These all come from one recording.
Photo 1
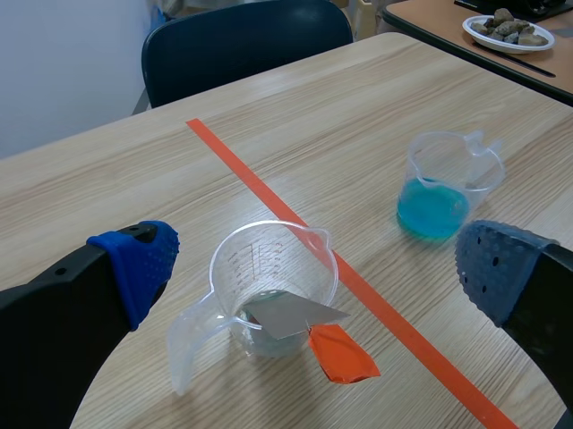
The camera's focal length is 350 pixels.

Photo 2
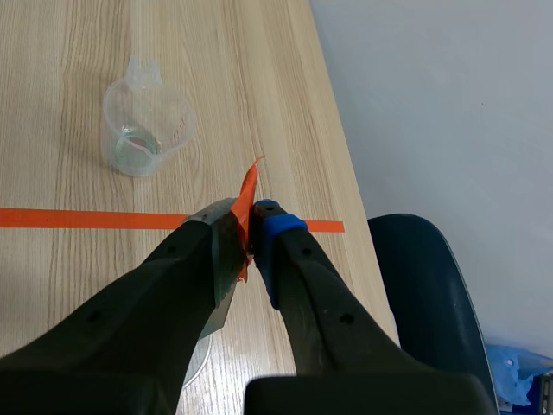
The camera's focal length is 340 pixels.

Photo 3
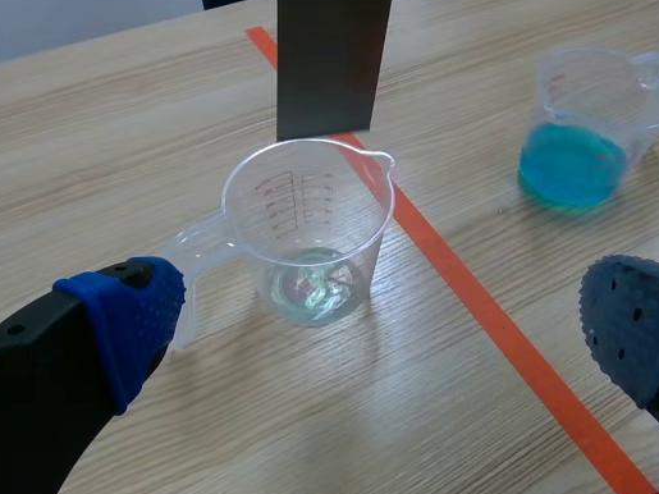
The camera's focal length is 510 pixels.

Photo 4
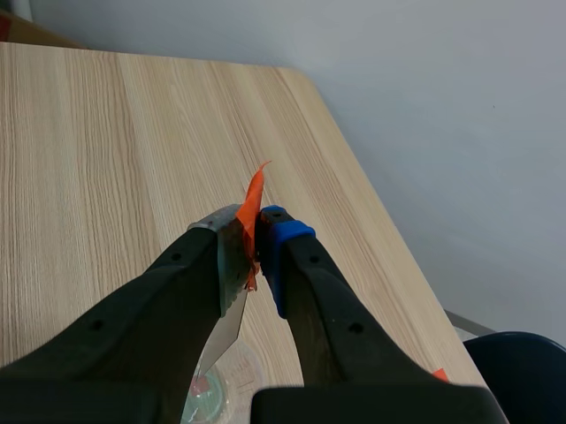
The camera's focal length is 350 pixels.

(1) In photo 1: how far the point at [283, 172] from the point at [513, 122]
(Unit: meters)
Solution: About 0.379 m apart.
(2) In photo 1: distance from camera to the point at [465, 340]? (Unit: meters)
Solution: The camera is 0.319 m from the point at [465, 340].
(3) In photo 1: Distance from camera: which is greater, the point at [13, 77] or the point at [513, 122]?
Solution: The point at [13, 77] is farther.
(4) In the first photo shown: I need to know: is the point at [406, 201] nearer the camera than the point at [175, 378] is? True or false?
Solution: false
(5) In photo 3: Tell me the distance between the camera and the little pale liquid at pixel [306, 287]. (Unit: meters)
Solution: Its depth is about 0.286 m.
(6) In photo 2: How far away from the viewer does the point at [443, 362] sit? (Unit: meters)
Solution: Close to 0.539 m.
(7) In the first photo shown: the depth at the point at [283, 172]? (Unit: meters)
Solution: Somewhere near 0.464 m.
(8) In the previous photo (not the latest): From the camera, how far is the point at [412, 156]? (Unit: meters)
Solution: The point at [412, 156] sits about 0.426 m away.
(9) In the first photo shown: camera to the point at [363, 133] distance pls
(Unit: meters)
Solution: 0.520 m from the camera.
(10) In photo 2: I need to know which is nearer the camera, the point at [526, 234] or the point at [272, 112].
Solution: the point at [272, 112]
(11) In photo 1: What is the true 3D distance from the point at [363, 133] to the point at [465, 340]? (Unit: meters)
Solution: It comes to 0.317 m.
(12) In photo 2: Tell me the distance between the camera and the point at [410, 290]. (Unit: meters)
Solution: About 0.587 m.
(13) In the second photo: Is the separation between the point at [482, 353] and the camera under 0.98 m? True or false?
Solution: true
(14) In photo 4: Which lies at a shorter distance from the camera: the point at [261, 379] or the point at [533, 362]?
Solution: the point at [261, 379]
